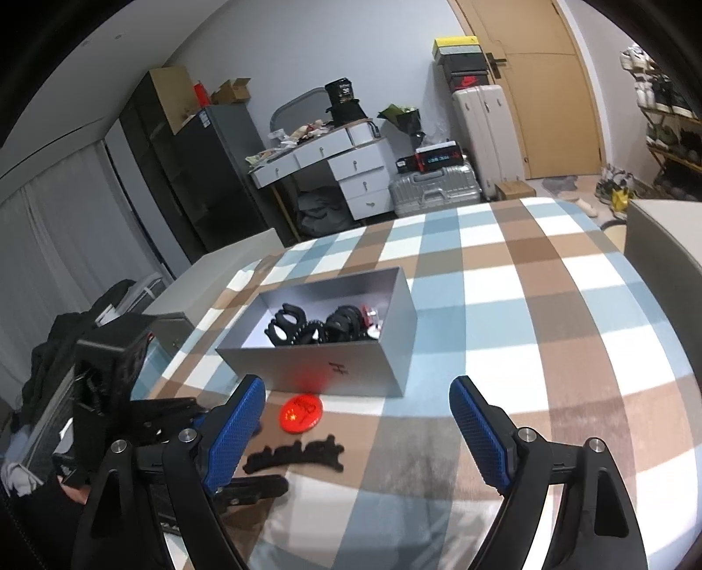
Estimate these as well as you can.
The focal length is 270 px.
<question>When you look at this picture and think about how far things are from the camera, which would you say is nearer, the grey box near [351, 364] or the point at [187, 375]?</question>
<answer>The grey box near [351, 364].</answer>
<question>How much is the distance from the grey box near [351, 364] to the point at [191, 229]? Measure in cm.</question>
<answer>279.3 cm.</answer>
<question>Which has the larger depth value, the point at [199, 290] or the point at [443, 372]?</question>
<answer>The point at [199, 290].</answer>
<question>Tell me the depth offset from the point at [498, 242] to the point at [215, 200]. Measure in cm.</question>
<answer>159.3 cm.</answer>
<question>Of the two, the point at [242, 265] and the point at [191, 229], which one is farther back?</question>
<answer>The point at [191, 229].</answer>
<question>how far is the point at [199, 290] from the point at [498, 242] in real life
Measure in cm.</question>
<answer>58.6 cm.</answer>
